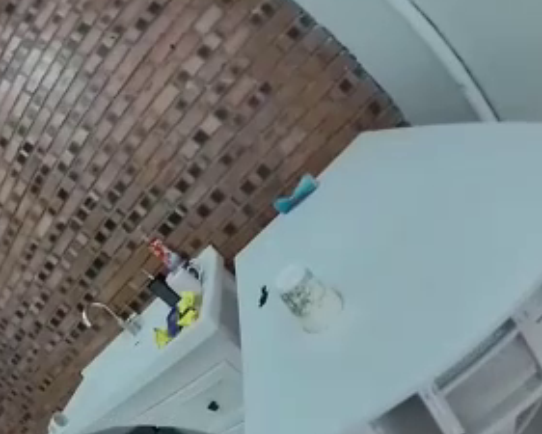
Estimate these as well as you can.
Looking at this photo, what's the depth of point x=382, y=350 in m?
0.331 metres
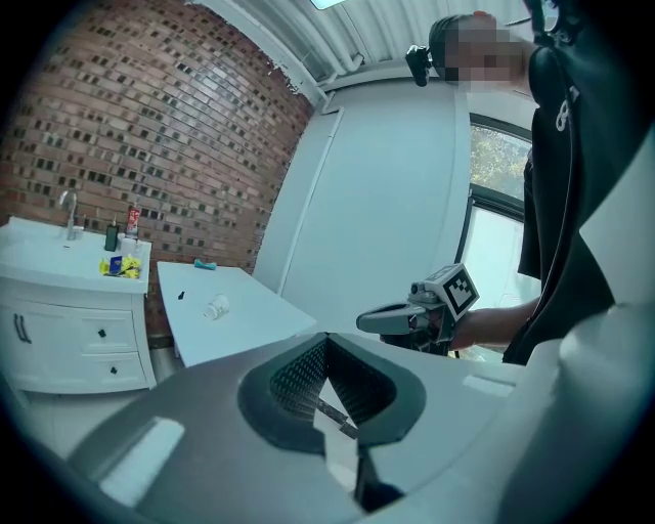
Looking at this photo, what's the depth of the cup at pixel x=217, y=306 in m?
0.479 metres
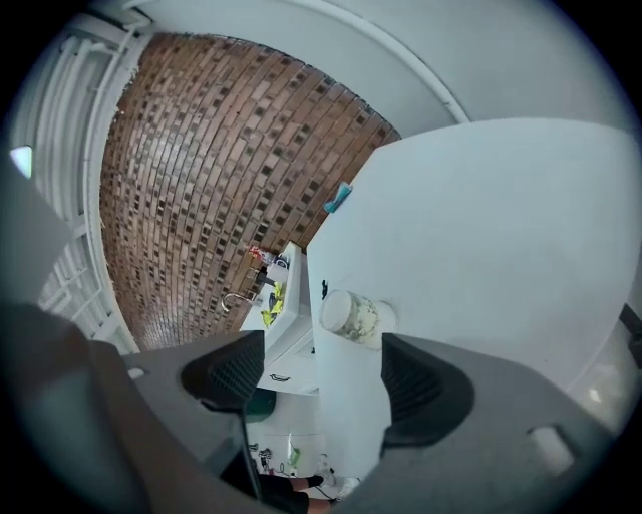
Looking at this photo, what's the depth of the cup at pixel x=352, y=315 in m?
0.163 metres
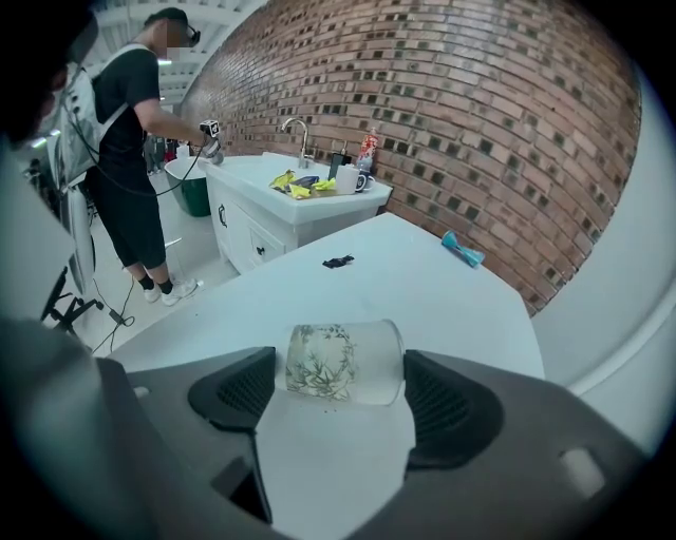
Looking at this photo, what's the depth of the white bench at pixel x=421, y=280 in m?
0.295 metres
